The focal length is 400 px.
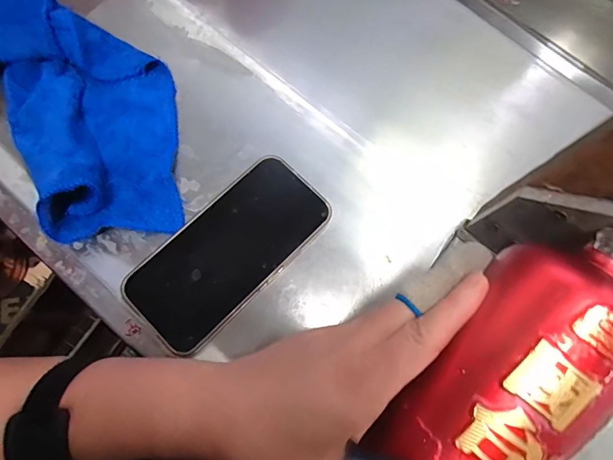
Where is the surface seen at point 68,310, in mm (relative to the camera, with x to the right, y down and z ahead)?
(-364, 124, 617)

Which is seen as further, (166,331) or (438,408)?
(166,331)

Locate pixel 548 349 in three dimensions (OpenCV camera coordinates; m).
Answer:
(0.105, 0.052, 0.175)

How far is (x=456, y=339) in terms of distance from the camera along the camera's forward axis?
19.9 cm

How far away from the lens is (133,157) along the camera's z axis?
0.330 meters

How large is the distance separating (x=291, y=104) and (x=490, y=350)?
0.252 m

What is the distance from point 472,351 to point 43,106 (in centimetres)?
35.3

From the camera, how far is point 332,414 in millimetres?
189

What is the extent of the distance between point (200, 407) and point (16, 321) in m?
0.380

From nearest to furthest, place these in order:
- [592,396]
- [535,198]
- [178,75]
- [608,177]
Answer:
[592,396] → [608,177] → [535,198] → [178,75]

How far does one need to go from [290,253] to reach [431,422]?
0.502 ft

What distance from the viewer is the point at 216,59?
0.362 m

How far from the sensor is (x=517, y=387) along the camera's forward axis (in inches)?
6.95

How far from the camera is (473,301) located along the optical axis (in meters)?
0.199

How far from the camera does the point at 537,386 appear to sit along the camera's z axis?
0.175 m

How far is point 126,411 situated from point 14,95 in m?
0.276

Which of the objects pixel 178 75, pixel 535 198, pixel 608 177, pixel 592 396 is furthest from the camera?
pixel 178 75

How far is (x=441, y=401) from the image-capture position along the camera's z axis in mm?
193

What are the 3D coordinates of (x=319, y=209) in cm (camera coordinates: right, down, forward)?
(1.0, -1.6, 31.1)

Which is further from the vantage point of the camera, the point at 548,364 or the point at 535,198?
the point at 535,198

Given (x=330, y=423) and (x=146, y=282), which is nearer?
(x=330, y=423)

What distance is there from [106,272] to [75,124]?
123mm

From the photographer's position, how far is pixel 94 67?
34.2 cm
